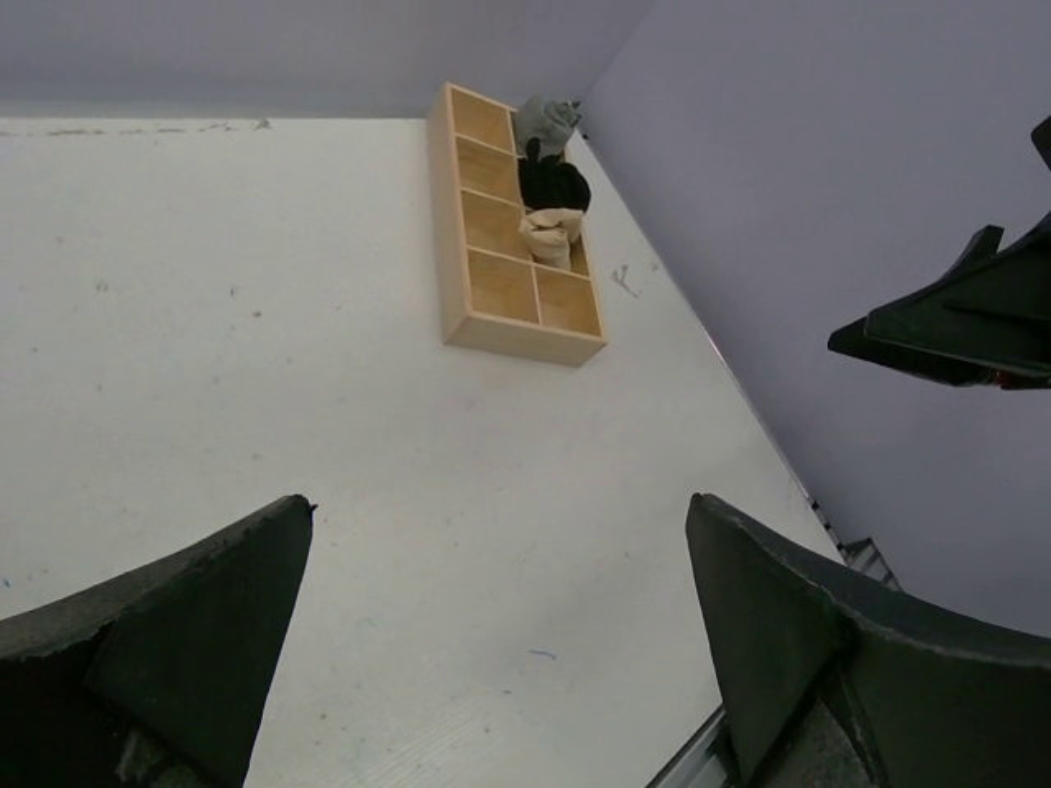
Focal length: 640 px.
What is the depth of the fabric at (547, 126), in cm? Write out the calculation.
True size: about 7.4 cm
Opposite edges: (512, 124), (576, 129)
Apparent size = sqrt((576 - 512)^2 + (129 - 124)^2) = 64 px
Distance = focal length * true size / apparent size = 640 * 7.4 / 64 = 74.0 cm
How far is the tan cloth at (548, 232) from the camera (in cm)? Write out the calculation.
True size: about 5.5 cm
Opposite edges: (541, 262), (555, 209)
Apparent size = sqrt((555 - 541)^2 + (262 - 209)^2) = 55 px
Distance = focal length * true size / apparent size = 640 * 5.5 / 55 = 64.0 cm
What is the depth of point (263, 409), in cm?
49.2
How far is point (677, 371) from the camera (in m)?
0.778
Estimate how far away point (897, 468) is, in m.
0.770
